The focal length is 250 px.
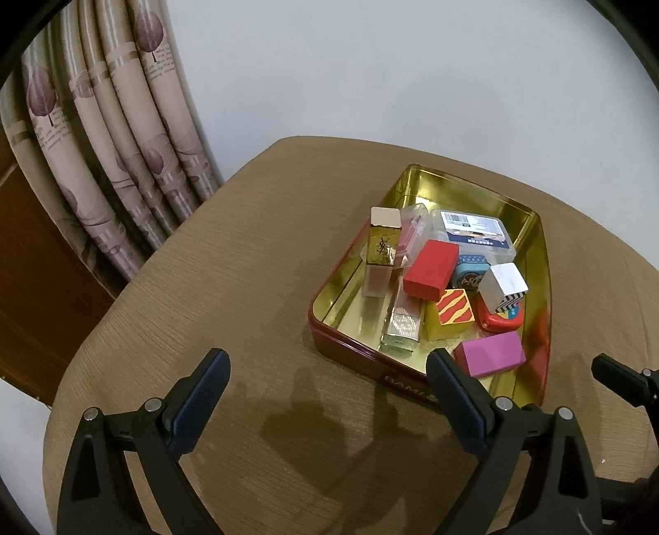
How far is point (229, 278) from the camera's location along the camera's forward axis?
0.253 m

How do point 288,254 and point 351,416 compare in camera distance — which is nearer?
point 351,416

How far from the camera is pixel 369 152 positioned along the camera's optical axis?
1.294 ft

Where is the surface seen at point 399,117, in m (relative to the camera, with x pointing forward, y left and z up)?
(0.371, -0.126, 0.282)

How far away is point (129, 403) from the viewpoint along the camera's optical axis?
17.1cm

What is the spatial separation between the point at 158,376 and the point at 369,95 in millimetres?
504

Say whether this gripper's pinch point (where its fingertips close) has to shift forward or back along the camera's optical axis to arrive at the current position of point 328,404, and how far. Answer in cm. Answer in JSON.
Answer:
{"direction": "forward", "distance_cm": 4.1}

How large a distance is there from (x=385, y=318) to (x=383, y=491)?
141 millimetres

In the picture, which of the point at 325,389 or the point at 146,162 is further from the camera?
the point at 146,162

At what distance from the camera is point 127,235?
1.661 feet

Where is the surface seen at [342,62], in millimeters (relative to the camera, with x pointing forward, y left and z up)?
(322, -25, 372)

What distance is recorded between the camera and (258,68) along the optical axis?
37.5 centimetres

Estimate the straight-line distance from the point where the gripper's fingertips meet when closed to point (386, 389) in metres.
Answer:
0.079

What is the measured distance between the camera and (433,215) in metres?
0.238

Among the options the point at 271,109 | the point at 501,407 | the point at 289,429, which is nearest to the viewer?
the point at 501,407

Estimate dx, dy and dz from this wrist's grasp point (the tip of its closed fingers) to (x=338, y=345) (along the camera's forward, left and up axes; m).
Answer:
(0.030, -0.007, -0.009)

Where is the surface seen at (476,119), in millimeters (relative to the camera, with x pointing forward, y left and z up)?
(306, -245, 262)

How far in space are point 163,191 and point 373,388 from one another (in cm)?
70.6

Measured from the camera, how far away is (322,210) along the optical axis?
12.02 inches

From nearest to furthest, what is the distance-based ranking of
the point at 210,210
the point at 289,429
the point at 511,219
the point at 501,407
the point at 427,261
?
the point at 501,407, the point at 289,429, the point at 427,261, the point at 511,219, the point at 210,210

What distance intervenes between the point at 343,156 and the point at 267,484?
44.3 centimetres

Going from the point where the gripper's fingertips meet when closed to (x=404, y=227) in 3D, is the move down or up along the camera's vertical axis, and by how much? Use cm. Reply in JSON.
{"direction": "up", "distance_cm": 7.8}

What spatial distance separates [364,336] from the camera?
202mm

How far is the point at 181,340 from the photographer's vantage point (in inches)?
8.36

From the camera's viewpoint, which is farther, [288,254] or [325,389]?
[288,254]

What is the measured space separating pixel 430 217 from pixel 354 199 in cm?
11.3

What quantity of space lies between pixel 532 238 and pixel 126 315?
49.1 centimetres
